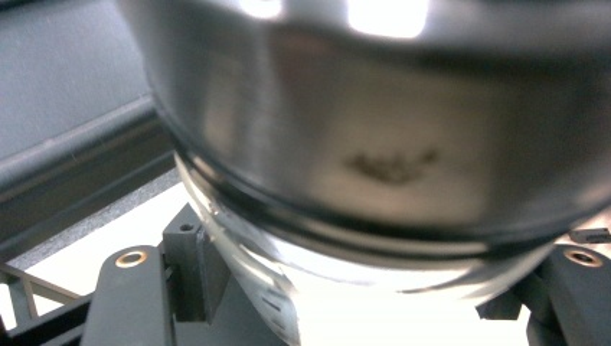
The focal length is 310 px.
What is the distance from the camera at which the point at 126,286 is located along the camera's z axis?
0.200 ft

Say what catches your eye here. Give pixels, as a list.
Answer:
- jar [375, 144]

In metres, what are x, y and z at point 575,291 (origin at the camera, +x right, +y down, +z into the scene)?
(0.051, 0.022, 0.059)

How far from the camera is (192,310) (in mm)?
75

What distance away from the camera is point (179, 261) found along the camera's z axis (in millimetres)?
72

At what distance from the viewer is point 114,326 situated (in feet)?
0.177

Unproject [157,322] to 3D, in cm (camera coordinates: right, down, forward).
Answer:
(-2.6, 2.6, 5.5)

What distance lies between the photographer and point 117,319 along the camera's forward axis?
55mm

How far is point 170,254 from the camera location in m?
0.072

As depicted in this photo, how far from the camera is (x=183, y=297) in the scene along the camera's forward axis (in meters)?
0.074

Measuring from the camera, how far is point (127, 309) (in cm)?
5.7
